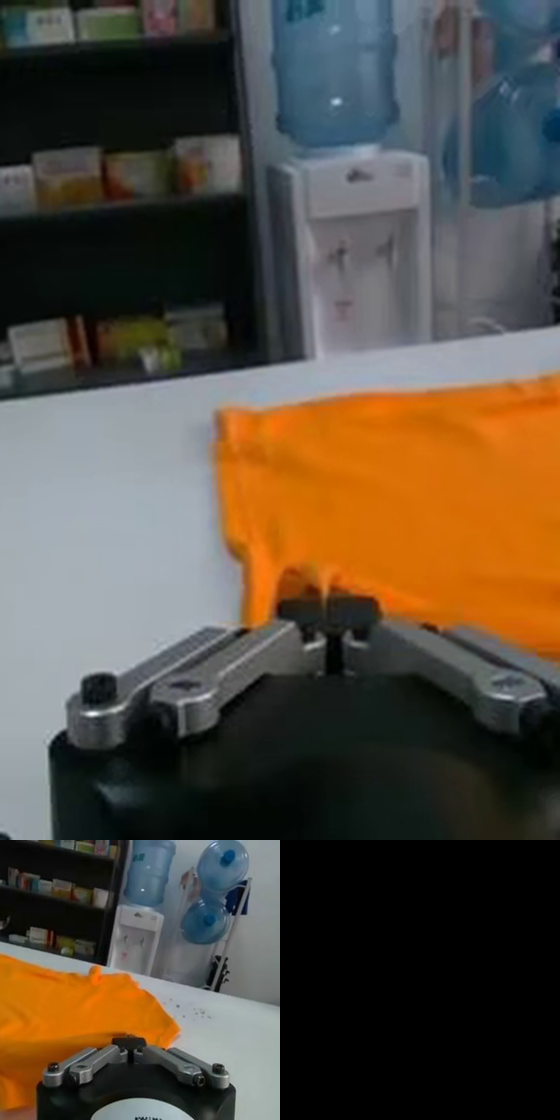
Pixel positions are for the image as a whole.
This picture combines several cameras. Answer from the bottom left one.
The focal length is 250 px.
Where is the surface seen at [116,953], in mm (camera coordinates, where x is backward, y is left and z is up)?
(-1639, 155, 171)

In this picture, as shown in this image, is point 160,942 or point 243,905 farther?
point 160,942

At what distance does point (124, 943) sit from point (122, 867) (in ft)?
1.855

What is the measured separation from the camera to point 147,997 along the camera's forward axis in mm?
571

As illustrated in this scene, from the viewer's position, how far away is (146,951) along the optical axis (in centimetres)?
162.6

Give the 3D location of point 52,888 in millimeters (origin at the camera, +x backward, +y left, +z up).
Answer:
(-1758, 627, 658)

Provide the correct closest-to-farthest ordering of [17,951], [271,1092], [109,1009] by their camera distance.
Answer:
1. [271,1092]
2. [109,1009]
3. [17,951]

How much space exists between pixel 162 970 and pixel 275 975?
841mm

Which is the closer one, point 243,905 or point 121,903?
point 243,905

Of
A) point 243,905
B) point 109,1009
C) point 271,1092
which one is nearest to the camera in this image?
point 271,1092

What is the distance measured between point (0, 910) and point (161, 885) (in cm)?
128.6

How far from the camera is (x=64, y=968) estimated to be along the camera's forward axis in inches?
25.00

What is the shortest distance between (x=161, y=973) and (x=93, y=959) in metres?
0.566

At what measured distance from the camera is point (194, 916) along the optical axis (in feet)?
5.032

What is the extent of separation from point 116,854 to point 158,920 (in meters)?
0.557

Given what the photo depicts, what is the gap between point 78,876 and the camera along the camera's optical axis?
71.63 inches

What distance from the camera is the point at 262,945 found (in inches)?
75.50

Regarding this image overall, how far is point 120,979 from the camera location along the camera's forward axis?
0.629m

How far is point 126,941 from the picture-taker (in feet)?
5.256

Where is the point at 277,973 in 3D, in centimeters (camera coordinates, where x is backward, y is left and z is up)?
(-198.4, -101.9, 4.8)

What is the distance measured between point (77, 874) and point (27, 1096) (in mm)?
1844

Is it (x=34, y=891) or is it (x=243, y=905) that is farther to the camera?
(x=34, y=891)

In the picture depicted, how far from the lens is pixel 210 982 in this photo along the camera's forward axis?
1.899m
